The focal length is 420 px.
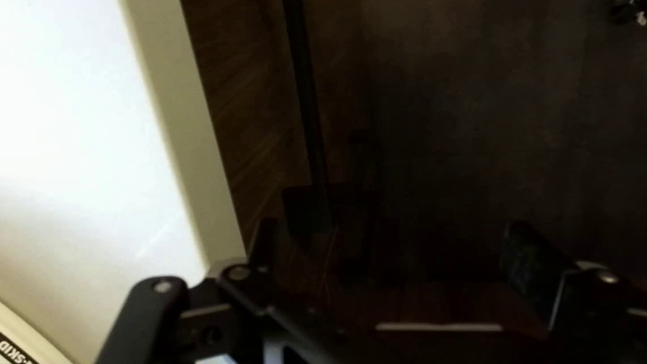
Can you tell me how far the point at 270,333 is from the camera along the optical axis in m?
0.093

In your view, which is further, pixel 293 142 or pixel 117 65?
pixel 293 142

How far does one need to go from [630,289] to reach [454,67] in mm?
929

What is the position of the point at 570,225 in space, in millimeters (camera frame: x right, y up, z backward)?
(631, -111, -1086)

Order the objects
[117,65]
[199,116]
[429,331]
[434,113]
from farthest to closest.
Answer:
[434,113]
[199,116]
[117,65]
[429,331]

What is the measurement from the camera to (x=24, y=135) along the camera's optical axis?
164 mm

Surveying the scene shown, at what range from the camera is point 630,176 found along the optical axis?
100.1cm

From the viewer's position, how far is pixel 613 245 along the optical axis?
3.562 feet

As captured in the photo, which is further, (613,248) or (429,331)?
(613,248)

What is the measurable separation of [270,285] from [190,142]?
0.086m

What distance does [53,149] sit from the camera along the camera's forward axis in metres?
0.164

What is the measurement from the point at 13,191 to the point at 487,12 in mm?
951

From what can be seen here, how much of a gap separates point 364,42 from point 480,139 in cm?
36.6

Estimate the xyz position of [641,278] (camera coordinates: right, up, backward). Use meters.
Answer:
(0.831, -0.254, -1.115)

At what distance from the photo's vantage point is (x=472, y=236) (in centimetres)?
115.0

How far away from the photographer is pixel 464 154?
1.056 metres

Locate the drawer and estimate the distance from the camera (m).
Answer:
[254, 119], 0.250 m

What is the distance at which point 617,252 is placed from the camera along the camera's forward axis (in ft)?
3.581
